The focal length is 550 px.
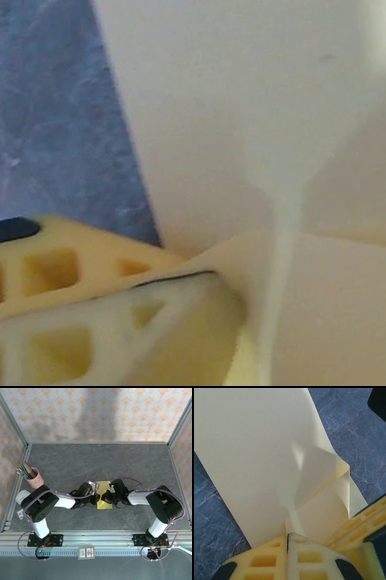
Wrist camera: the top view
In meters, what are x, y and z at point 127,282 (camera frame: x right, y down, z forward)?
(-0.011, 0.015, 0.095)

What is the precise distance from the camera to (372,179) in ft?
0.237

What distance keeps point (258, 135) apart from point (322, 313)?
30 mm

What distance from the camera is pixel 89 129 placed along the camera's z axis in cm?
13.3

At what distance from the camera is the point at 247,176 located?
9.1 centimetres

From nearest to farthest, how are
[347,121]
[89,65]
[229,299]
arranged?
[347,121]
[229,299]
[89,65]

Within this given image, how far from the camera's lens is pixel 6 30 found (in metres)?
0.158

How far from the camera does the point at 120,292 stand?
9.3 cm

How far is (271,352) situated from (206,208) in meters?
0.028

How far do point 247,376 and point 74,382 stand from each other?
0.033 m

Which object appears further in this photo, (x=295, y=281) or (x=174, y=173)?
(x=174, y=173)

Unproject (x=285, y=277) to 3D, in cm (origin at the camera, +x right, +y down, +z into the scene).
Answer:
(1.5, 1.4, 8.7)

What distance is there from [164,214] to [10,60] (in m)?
0.076

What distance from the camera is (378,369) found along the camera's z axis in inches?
2.95

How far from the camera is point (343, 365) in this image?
80 millimetres

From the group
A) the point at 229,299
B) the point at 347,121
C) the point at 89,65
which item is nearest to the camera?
the point at 347,121

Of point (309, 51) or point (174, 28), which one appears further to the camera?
point (174, 28)

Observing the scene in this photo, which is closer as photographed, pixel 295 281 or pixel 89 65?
pixel 295 281

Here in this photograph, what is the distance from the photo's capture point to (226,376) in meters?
0.099

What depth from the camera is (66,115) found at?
140mm

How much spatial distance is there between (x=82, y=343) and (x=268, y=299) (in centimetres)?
3.1

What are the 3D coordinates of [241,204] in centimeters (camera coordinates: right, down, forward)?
(0.9, 0.2, 9.4)

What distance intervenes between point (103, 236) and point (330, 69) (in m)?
0.056
